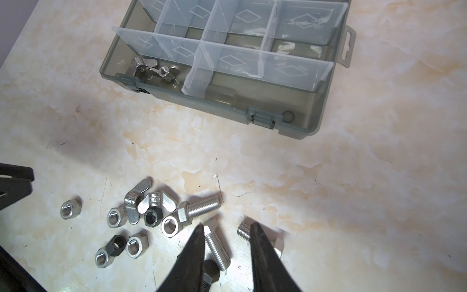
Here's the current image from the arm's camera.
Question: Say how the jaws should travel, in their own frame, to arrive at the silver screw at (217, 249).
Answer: 1.0 cm to the left / 10.0 cm down / 5.1 cm forward.

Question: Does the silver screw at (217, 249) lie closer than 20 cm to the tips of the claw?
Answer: Yes.

